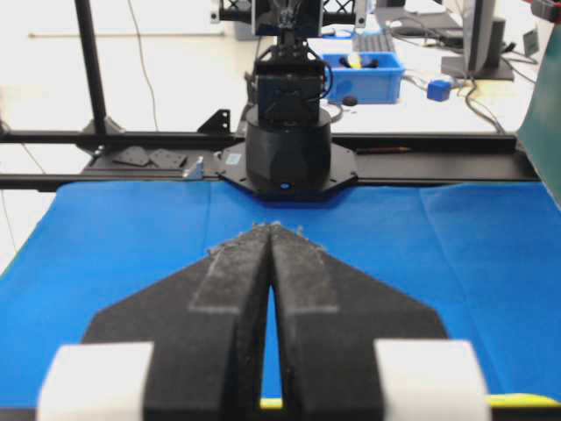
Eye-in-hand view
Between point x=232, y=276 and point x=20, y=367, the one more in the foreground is point x=232, y=276.
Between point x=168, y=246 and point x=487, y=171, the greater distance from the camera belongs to point x=487, y=171.
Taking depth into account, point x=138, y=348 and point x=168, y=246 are 62.4 centimetres apart.
